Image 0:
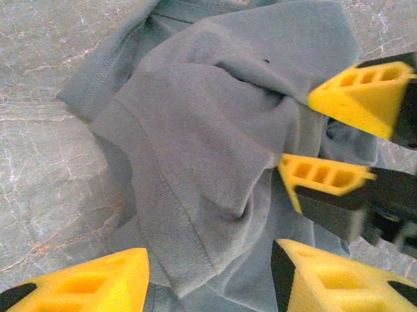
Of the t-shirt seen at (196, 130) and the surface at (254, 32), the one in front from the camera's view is the t-shirt seen at (196, 130).
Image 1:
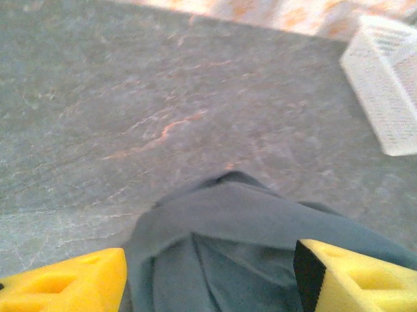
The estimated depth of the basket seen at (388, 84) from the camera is 52.6 cm.
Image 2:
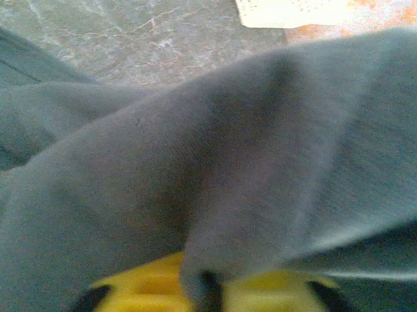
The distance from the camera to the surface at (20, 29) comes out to 23.4 cm.
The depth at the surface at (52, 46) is 25.1 cm.
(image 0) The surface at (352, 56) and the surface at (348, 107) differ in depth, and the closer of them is the surface at (348, 107).
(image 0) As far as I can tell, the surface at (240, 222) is 13.2 cm from the camera.
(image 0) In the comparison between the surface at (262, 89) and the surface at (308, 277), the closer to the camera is the surface at (308, 277).
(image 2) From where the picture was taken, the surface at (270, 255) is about 6.4 cm away.
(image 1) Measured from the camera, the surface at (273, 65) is 55.9 cm away.
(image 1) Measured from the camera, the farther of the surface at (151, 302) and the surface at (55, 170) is the surface at (55, 170).
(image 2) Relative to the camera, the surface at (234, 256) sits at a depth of 6.6 cm.
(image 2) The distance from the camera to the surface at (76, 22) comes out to 27.0 cm.
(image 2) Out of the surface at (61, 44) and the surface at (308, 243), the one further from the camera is the surface at (61, 44).
